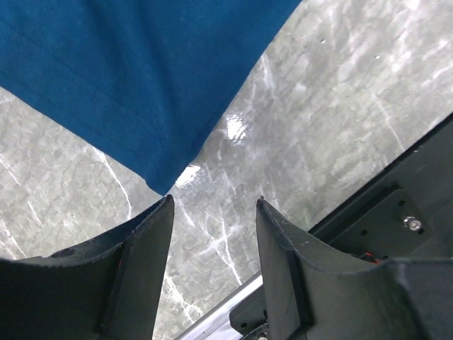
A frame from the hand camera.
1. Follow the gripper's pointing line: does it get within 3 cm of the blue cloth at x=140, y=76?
No
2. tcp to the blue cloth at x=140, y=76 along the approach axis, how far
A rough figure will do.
About 3 in
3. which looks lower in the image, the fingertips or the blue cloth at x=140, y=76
The fingertips
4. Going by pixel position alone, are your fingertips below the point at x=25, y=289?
No
